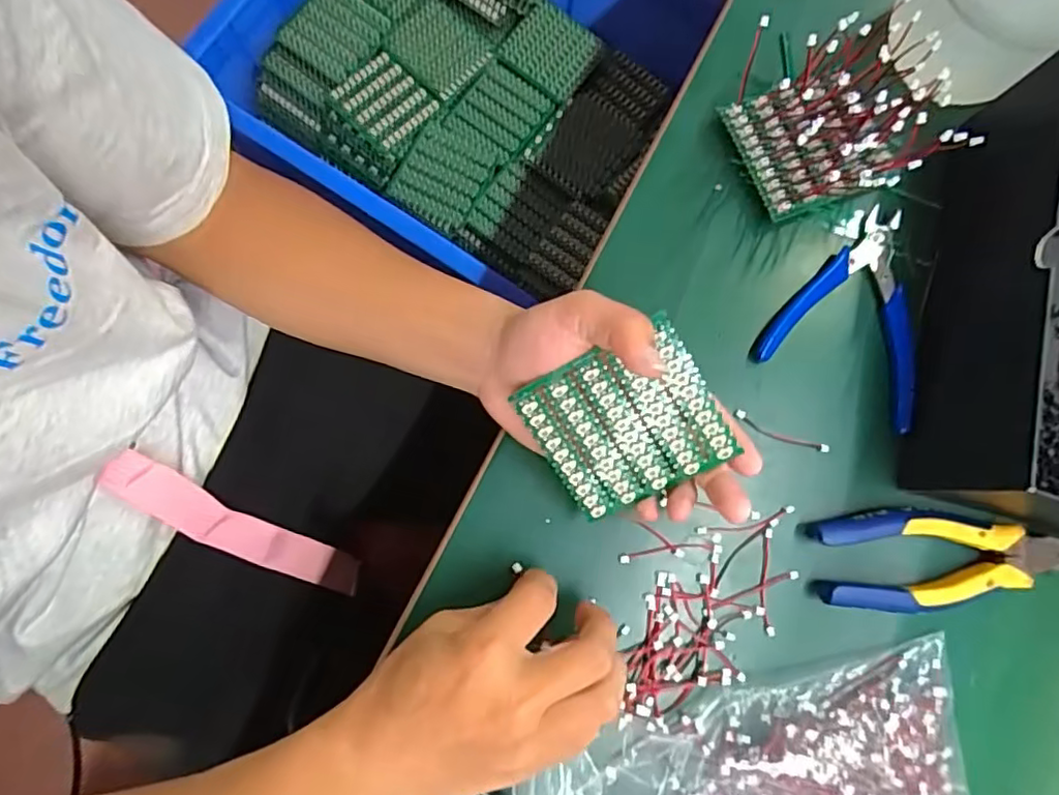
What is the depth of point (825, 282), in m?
0.363
